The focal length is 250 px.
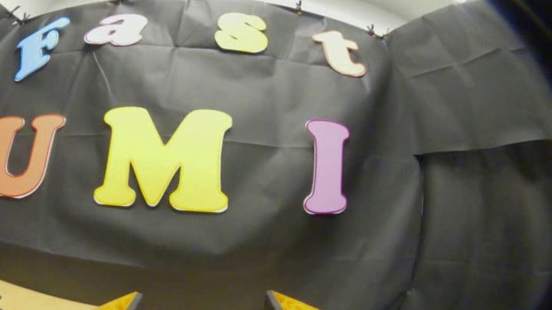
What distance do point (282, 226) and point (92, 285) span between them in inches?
22.76

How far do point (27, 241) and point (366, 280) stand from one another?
111.2 centimetres

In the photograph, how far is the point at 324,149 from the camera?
0.725m

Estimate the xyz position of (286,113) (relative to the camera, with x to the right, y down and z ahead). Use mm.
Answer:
(37, -141, 735)

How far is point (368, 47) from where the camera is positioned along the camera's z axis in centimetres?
93.0

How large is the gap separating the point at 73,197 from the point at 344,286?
0.902 m

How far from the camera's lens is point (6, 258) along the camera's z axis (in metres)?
0.327

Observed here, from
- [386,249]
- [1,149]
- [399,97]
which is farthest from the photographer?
[399,97]

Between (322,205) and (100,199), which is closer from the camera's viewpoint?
(100,199)

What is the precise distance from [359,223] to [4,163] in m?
1.162

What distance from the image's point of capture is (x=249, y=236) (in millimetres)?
604

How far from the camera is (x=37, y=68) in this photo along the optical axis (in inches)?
19.42

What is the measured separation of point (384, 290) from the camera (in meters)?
0.730

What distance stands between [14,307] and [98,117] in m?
0.686

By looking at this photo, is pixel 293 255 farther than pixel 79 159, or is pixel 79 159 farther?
pixel 293 255

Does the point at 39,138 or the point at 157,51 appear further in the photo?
the point at 157,51

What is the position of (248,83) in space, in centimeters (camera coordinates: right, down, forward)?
(-7.2, -25.0, 72.8)

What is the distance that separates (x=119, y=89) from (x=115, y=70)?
0.284 feet

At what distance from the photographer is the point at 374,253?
0.753m

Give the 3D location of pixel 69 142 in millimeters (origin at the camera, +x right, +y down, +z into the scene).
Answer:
(-550, -67, 496)

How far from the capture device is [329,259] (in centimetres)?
70.2

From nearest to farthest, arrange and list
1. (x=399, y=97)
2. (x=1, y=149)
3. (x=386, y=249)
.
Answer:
(x=1, y=149)
(x=386, y=249)
(x=399, y=97)

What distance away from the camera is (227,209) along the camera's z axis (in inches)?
23.66
